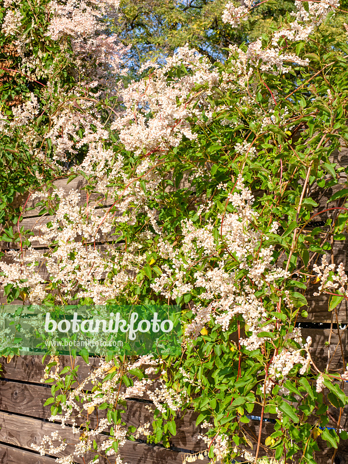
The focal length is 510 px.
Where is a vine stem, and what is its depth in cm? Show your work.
Pixel: (298, 214)
Endpoints: (286, 272), (312, 160)
Size in the image = sqrt((312 - 286)**2 + (272 - 160)**2) = 115 px
Real size ~ 38.0 cm
Distance from the camera = focal length * real size / size in the image = 510 * 38.0 / 115 = 168.5 cm
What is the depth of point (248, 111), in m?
1.941
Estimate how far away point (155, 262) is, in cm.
212.3
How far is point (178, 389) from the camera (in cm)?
200.1
